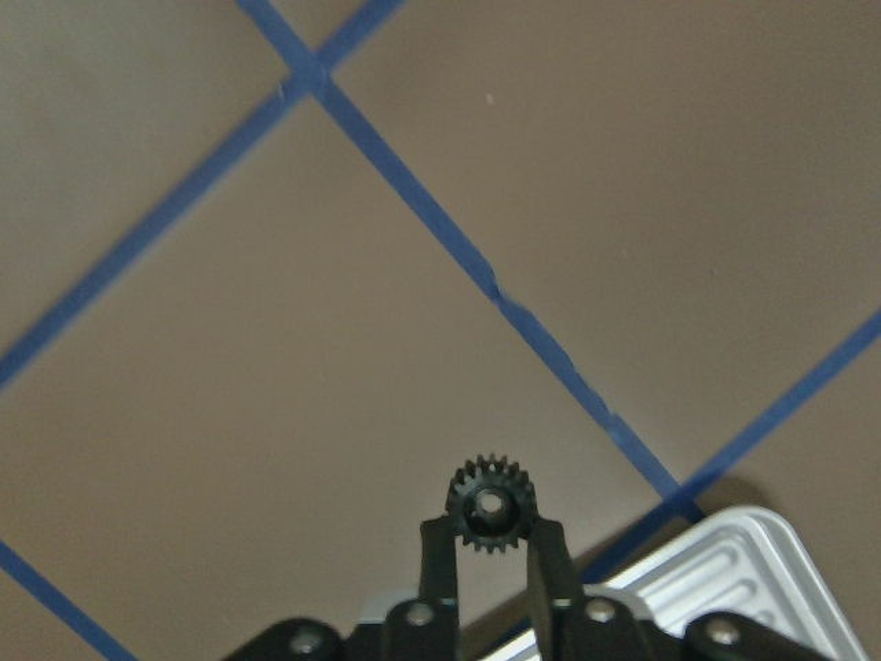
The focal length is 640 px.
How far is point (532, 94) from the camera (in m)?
0.257
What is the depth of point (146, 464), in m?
0.277
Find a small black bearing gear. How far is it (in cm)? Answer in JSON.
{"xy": [490, 499], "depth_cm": 15.6}
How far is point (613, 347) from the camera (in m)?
0.278
